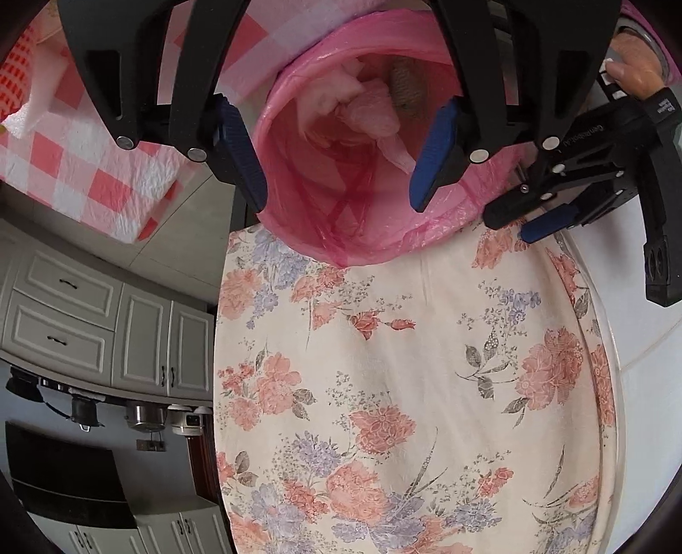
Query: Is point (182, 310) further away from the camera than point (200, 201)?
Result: Yes
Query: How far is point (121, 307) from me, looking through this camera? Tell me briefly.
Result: Approximately 1154 millimeters.
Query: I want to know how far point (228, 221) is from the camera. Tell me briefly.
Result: Somewhere near 1184 millimeters.
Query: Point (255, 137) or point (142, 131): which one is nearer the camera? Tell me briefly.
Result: Point (142, 131), I think.
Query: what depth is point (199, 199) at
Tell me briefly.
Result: I'd say 1027 millimeters.
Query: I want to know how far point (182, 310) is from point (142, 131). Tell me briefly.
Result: Around 1847 millimeters, point to point.
